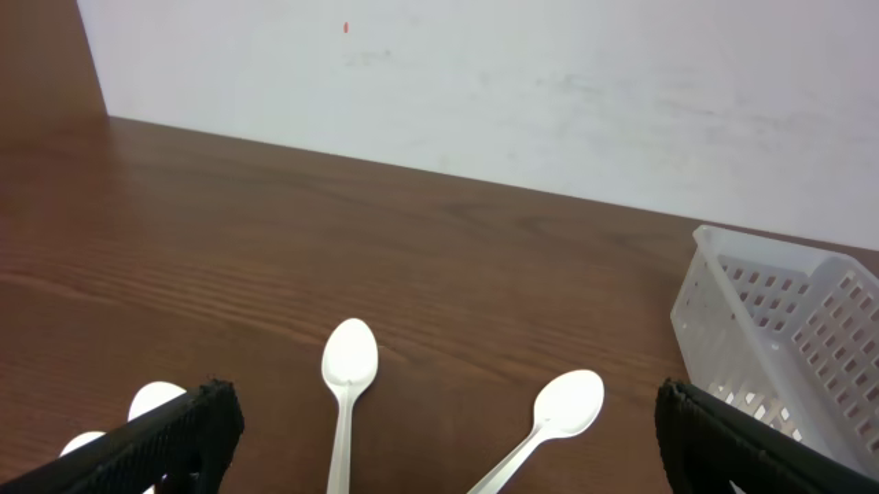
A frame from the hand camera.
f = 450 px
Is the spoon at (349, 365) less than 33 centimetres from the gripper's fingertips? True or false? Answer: True
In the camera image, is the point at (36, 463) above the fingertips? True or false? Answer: False.
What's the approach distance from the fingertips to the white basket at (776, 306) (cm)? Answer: I'd say 25.2 centimetres.
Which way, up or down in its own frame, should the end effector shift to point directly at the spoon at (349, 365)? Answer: In the tool frame, the vertical direction toward the spoon at (349, 365) is down.
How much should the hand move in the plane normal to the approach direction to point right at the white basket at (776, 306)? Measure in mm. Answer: Go 289 millimetres to the right and 142 millimetres down.
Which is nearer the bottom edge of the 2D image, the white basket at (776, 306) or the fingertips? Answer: The fingertips are closer to the bottom edge than the white basket at (776, 306).
